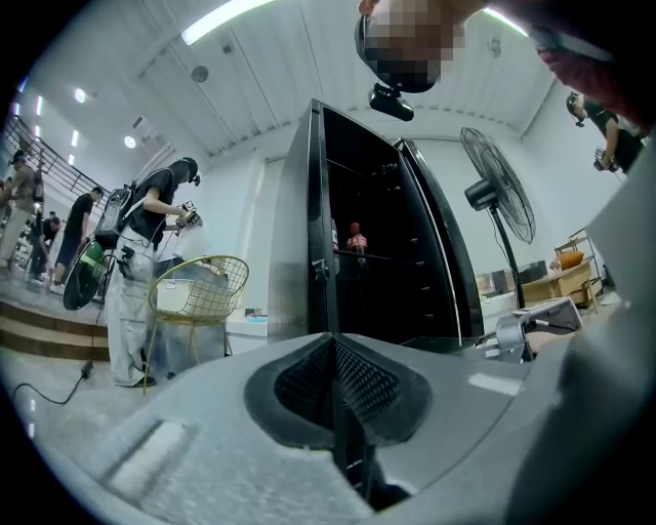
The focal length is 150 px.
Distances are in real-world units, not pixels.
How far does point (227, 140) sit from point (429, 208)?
2846mm

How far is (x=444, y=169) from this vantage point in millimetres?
1452

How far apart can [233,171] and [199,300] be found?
202.9 cm

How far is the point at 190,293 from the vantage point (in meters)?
0.48

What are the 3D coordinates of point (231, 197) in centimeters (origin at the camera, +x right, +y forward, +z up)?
(-118.0, 159.8, 73.3)

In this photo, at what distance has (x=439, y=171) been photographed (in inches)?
57.25

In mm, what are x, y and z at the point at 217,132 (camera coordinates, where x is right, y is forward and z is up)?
(-1647, 1591, 1855)

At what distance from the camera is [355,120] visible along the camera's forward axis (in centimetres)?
38.5

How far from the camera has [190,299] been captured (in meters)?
0.47

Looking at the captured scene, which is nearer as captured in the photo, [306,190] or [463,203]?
[306,190]

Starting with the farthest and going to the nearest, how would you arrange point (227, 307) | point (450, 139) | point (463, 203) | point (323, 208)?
point (450, 139) > point (463, 203) > point (227, 307) > point (323, 208)

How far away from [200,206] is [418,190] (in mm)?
2469

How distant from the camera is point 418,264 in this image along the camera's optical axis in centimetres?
38.6

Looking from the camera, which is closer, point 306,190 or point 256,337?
point 306,190

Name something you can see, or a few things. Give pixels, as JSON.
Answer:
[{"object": "fridge", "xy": [359, 257]}, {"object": "fan", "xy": [499, 196]}, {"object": "yellow wire chair", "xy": [200, 292]}]

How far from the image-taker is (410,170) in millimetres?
437

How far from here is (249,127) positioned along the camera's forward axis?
1655mm

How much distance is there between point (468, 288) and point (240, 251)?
166.3cm
